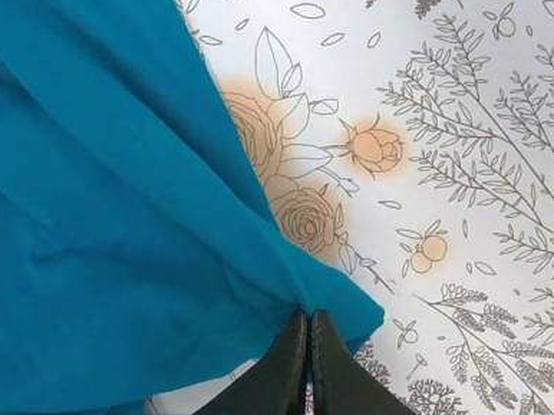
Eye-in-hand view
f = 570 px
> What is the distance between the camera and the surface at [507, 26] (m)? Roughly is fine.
0.21
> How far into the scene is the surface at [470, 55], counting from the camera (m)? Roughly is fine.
0.21
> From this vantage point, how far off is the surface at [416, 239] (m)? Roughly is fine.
0.22
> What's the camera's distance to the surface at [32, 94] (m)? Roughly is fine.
0.20
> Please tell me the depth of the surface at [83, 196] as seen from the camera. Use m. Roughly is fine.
0.21
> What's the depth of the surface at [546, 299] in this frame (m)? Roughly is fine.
0.21
